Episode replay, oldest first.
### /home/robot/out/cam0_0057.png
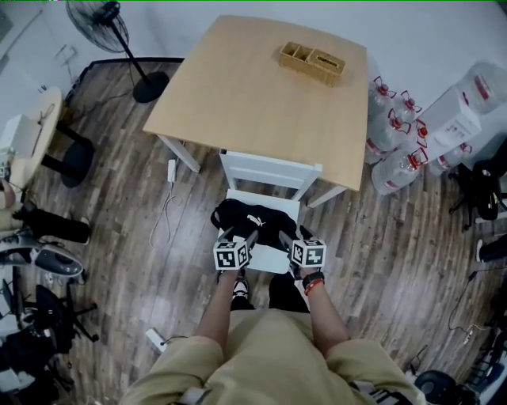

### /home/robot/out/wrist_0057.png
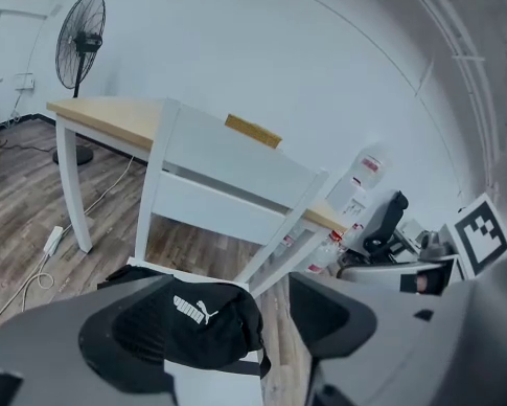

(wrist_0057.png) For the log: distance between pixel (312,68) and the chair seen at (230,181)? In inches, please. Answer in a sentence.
The distance from pixel (312,68) to the chair seen at (230,181) is 57.7 inches.
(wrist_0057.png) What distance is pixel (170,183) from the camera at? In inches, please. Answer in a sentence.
In camera coordinates, pixel (170,183) has a depth of 11.8 inches.
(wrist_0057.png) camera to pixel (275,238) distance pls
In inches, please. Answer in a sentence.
Pixel (275,238) lies at roughly 17.0 inches from the camera.
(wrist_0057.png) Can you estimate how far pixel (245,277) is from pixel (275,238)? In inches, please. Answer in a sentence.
distance from pixel (275,238) to pixel (245,277) is roughly 7.6 inches
